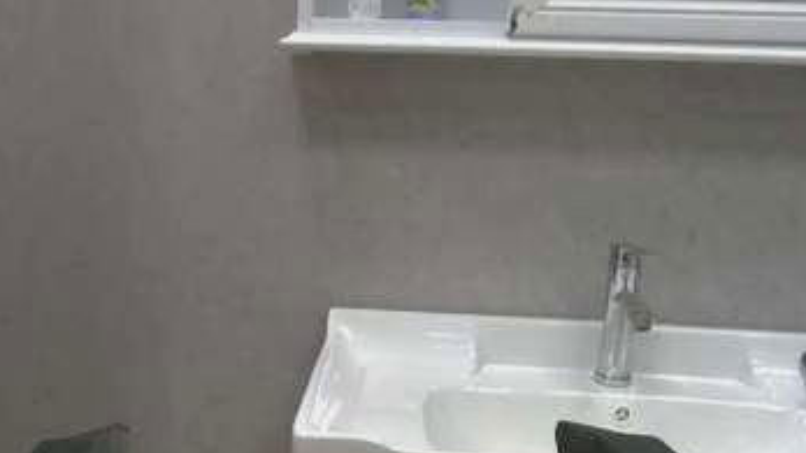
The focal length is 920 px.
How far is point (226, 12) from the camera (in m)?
1.271
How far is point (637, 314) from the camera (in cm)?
110.0
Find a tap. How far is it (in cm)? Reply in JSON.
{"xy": [625, 312], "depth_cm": 116.1}
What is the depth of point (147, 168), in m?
1.312
